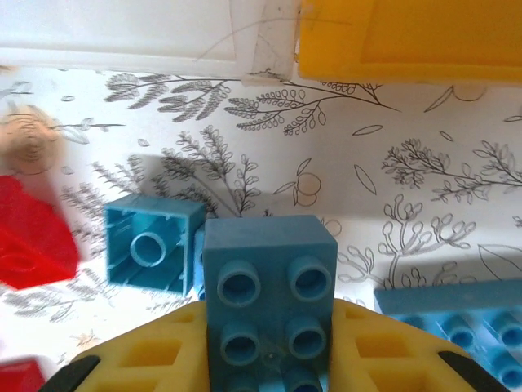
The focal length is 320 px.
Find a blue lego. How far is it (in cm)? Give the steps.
Pixel: (269, 269)
Edges: (206, 303), (332, 303)
Size in the image = 332 - 206 = 126 px
True size: about 3.0 cm
Depth = focal length * true size / size in the image = 320 * 3.0 / 126 = 7.6 cm
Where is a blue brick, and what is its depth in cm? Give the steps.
Pixel: (151, 230)
Edges: (107, 235), (192, 248)
Size in the image = sqrt((192 - 107)^2 + (248 - 235)^2) = 86 px
True size: about 3.2 cm
Depth = focal length * true size / size in the image = 320 * 3.2 / 86 = 11.9 cm
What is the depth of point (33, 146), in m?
0.135
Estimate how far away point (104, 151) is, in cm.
13.2
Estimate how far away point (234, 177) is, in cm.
12.8
